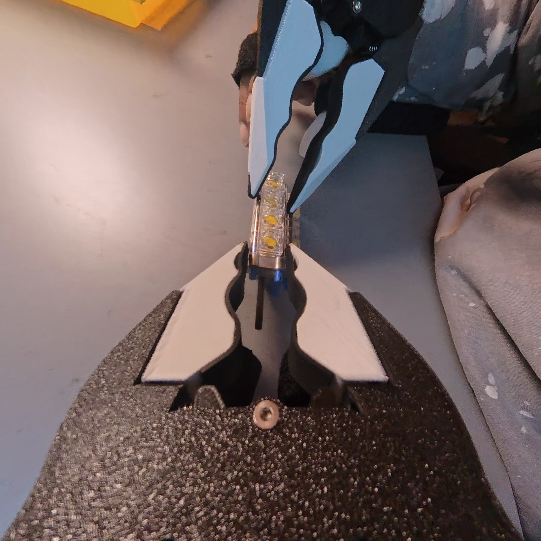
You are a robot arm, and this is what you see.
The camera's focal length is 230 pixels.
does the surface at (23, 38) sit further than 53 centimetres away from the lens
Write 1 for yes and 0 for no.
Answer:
0
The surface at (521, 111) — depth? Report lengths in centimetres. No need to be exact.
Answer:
26 centimetres.
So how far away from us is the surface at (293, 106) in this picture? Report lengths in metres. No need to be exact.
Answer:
0.26 metres.
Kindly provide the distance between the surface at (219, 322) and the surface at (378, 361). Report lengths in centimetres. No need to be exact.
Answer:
5 centimetres.
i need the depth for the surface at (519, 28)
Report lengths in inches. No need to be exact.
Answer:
8 inches.
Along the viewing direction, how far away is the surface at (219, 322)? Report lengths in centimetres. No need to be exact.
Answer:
8 centimetres.
